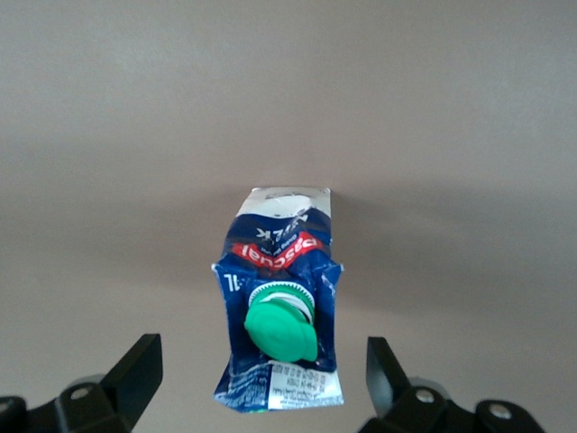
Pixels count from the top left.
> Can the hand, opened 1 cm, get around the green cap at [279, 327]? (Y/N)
N
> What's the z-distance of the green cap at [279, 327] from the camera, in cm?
15.2
